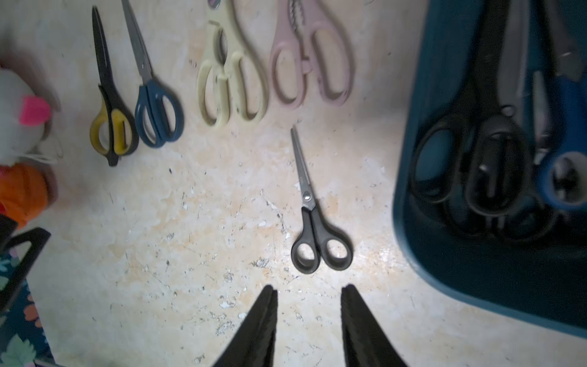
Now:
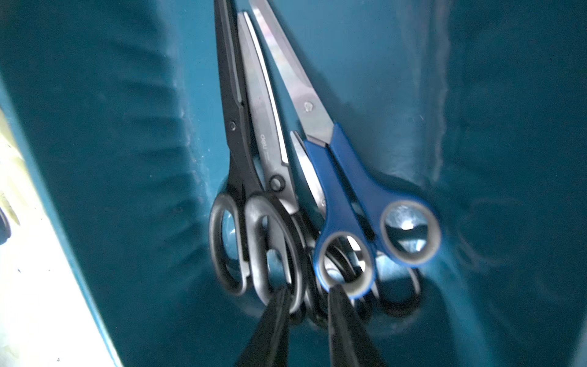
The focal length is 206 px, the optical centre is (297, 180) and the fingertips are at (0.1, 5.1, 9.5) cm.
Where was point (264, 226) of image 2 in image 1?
[489, 142]
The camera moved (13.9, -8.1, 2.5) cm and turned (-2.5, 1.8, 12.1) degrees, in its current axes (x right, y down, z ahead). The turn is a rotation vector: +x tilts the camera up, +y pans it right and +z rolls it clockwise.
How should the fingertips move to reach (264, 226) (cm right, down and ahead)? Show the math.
Same point in image 1: (489, 142)
Lens distortion: small
With the camera's turn undone = (489, 142) rotated by (2.5, -1.8, -12.1) degrees = (467, 96)
Disparity in x = 467 - 264 = 203 px
Pixels from centre = 467 - 297 = 170 px
Depth = (focal length * move right - pixels from centre * move ahead) / disparity = (206 * 13.9 - 170 * 2.5) / 203 = (2863.4 - 425) / 203 = 2438.4 / 203 = 12.0 cm
Right of the camera ~ -1.9 cm
Down from the camera ~ 2.5 cm
From the fingertips = (right, down, depth) - fingertips = (-1.9, 2.5, 12.0) - (0.1, 5.1, 9.5) = (-2.0, -2.6, 2.5) cm
If I closed now, would that point be between the fingertips? no
